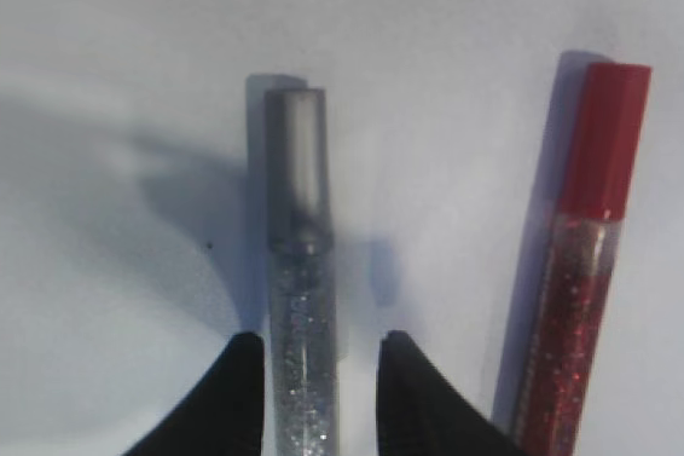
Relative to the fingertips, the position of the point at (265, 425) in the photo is lower.
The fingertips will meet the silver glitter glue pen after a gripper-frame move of 0.004 meters to the left, 0.018 meters up and 0.010 meters forward.
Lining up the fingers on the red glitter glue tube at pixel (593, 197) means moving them 0.058 meters to the right and 0.031 meters up.
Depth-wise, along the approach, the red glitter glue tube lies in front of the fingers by 0.020 meters.
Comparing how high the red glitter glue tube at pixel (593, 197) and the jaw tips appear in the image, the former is higher.
